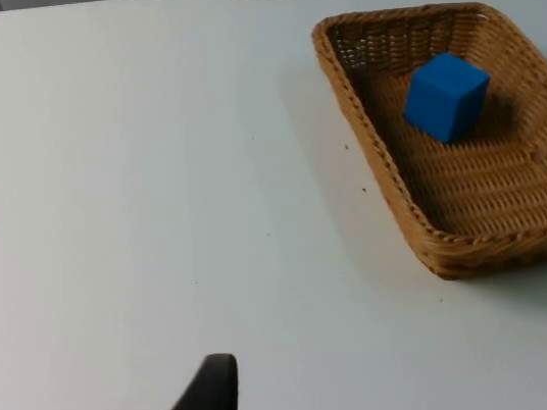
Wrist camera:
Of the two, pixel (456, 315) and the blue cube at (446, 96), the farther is the blue cube at (446, 96).
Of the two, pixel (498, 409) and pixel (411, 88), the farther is pixel (411, 88).
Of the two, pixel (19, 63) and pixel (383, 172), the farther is pixel (19, 63).
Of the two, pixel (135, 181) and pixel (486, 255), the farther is pixel (135, 181).
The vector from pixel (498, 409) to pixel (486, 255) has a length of 0.10m.
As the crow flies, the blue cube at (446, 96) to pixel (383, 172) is 0.11m.
